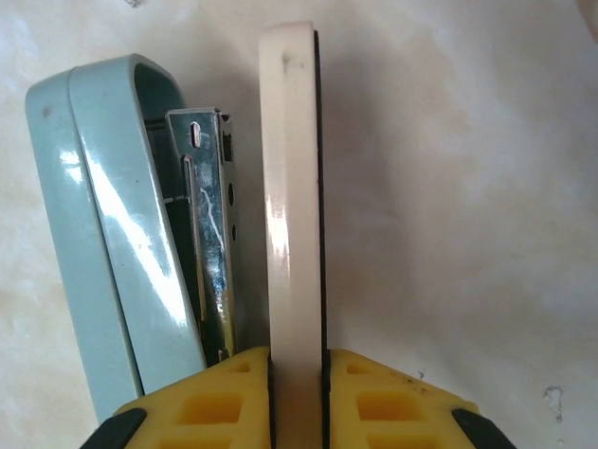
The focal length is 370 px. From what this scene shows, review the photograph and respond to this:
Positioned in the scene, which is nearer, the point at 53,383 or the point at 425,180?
the point at 425,180

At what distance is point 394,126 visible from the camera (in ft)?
0.360

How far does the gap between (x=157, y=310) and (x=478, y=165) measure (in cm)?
9.6

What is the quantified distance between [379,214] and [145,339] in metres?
0.073

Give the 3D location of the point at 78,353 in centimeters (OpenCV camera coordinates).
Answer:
(-7.9, 4.6, 13.1)

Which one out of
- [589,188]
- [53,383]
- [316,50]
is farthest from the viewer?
[53,383]

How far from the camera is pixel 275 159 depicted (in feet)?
0.255

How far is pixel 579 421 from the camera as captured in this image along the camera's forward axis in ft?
0.374

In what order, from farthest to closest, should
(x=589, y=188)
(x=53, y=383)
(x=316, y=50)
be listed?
1. (x=53, y=383)
2. (x=589, y=188)
3. (x=316, y=50)

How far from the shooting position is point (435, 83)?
10.7 centimetres

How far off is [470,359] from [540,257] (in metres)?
0.038

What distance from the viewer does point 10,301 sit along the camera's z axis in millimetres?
132

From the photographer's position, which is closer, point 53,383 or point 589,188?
point 589,188

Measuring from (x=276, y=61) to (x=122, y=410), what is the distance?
71mm

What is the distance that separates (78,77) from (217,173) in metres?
0.038

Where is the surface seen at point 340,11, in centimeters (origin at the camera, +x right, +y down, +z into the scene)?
(1.2, -6.2, 10.8)

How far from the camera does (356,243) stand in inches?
4.54

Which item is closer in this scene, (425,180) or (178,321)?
(178,321)

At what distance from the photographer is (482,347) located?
11.5 cm

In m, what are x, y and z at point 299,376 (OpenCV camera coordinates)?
(0.000, 0.033, 0.080)

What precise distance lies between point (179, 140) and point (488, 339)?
0.107 m

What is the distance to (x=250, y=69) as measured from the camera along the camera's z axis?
11.3cm

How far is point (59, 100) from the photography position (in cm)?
8.7
